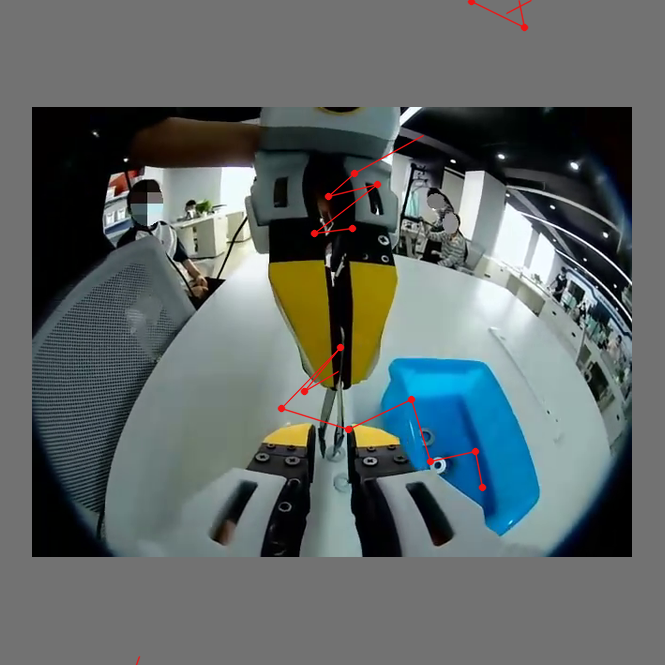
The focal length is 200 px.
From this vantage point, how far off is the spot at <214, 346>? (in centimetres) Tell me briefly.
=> The depth is 21.4 centimetres.
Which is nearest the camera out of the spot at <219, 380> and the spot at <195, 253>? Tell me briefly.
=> That would be the spot at <219, 380>.
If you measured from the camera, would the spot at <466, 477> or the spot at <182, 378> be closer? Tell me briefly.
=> the spot at <466, 477>
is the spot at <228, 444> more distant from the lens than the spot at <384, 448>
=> Yes
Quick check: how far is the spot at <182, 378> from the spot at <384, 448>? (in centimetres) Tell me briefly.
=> 20.9 centimetres or so.
